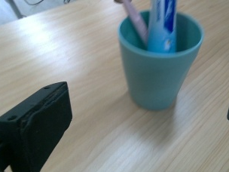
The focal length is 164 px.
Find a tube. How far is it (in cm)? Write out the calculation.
Position in the image: (162, 22)
Endpoints: (148, 26), (175, 26)
Span in the image = 175 − 148 = 27 px
True span ≈ 2.8 cm
Distance from the camera = focal length × true span ÷ span in the image = 164 × 2.8 ÷ 27 = 17.0 cm
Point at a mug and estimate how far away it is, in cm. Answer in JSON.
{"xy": [160, 63], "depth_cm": 14.7}
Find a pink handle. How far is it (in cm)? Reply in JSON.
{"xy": [136, 20], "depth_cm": 18.1}
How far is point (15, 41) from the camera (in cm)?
32.0
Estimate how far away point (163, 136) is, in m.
0.200
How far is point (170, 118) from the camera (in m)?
0.215
